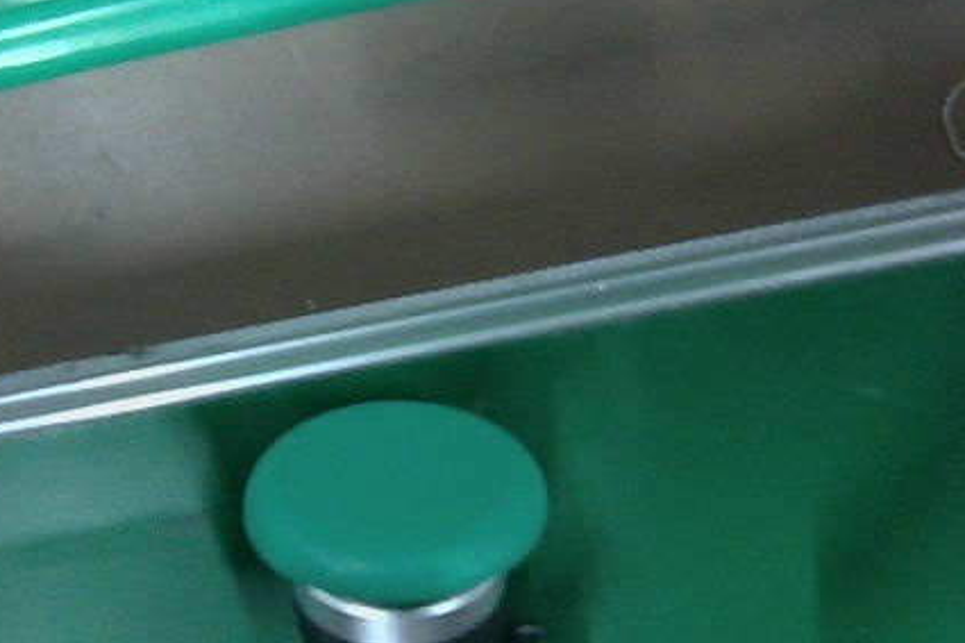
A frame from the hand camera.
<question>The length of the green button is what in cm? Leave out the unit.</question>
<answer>4.1</answer>
